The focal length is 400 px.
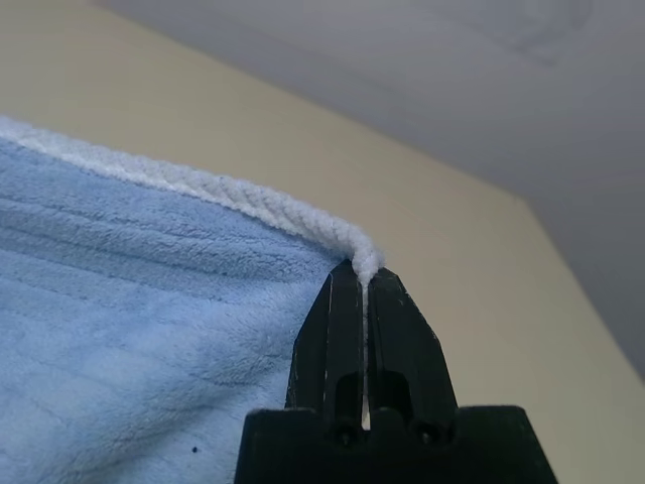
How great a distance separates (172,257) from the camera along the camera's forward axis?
14.5 cm

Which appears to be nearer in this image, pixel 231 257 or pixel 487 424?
pixel 487 424

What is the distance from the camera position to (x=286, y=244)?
13.9cm

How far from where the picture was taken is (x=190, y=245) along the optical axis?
5.64 inches

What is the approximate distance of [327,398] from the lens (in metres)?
0.071

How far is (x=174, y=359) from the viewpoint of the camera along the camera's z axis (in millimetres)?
137

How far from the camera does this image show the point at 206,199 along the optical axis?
0.146 meters

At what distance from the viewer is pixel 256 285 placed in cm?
14.3

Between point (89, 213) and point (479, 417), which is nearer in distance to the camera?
point (479, 417)

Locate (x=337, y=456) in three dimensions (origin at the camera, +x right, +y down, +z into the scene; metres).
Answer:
(0.003, 0.031, 0.059)

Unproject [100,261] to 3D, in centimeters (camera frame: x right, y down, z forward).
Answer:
(-8.2, 0.6, 15.0)

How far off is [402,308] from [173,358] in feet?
0.278

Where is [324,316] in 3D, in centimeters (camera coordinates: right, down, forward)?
(0.1, 1.7, 9.5)

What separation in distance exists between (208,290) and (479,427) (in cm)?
10.8

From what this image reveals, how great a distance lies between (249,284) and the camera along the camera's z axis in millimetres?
144

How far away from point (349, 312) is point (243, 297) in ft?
0.199

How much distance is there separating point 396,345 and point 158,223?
0.329 feet

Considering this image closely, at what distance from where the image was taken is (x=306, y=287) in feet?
0.449

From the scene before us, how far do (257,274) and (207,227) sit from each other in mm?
25

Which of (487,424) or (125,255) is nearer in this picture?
(487,424)
